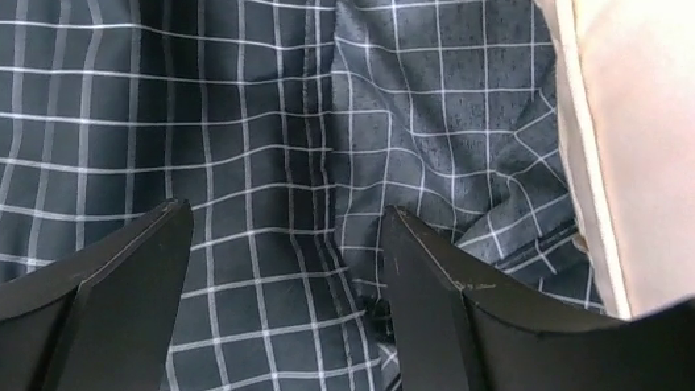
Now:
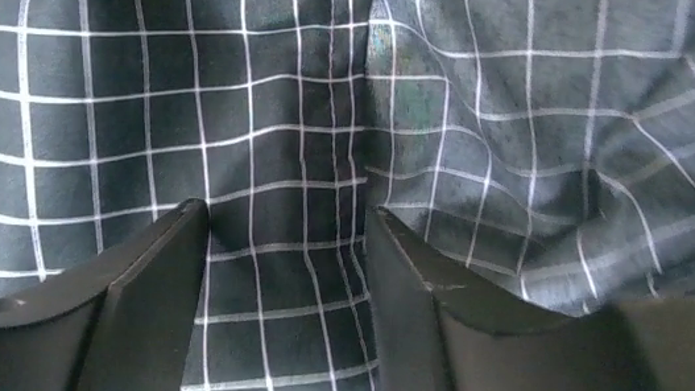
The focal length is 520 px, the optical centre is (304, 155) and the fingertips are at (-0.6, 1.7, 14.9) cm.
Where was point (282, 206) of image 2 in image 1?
[273, 201]
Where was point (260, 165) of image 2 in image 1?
[255, 173]
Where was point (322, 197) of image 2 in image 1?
[303, 196]
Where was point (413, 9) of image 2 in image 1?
[364, 62]
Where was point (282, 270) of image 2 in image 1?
[274, 246]
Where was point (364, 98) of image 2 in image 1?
[330, 128]
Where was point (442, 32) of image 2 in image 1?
[384, 76]
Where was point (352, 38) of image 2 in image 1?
[320, 85]
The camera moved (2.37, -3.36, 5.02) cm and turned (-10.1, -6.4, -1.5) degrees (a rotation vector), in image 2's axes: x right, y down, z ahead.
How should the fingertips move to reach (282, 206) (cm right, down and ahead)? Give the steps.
In image 1: (273, 201)
Lens distortion: small
With the camera's turn undone = (273, 201) rotated by (10.1, 6.4, 1.5) degrees = (331, 109)
Parallax in y = 109 - 206 = -97 px
Pixels from centre = 109 - 155 = -46 px
Depth = (focal length × move down - pixels from centre × move ahead) / parallax = (520 × (-3.36) - (-46) × 5.02) / (-97) = (-1747.2 - (-230.92)) / (-97) = -1516.28 / (-97) = 15.6 cm
Right of the camera = (x - centre x) × depth / focal length = (282 - 304) × 15.6 / 520 = -0.7 cm
Down from the camera = (y - centre y) × depth / focal length = (206 - 155) × 15.6 / 520 = 1.5 cm
From the fingertips = (right, down, depth) - fingertips = (-0.7, 1.5, 15.6) - (-0.6, 1.7, 14.9) = (-0.1, -0.2, 0.7) cm
Would the fingertips close on that exact spot? maybe
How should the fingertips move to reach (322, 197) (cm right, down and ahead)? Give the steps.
In image 1: (303, 196)
Lens distortion: small
With the camera's turn undone = (303, 196) rotated by (10.1, 6.4, 1.5) degrees = (362, 105)
Parallax in y = 105 - 197 = -92 px
Pixels from centre = 105 - 155 = -50 px
Depth = (focal length × move down - pixels from centre × move ahead) / parallax = (520 × (-3.36) - (-50) × 5.02) / (-92) = (-1747.2 - (-251)) / (-92) = -1496.2 / (-92) = 16.3 cm
Right of the camera = (x - centre x) × depth / focal length = (322 - 304) × 16.3 / 520 = 0.6 cm
Down from the camera = (y - centre y) × depth / focal length = (197 - 155) × 16.3 / 520 = 1.3 cm
From the fingertips = (right, down, depth) - fingertips = (0.6, 1.3, 16.3) - (-0.6, 1.7, 14.9) = (1.2, -0.4, 1.4) cm
Would the fingertips close on that exact spot? maybe
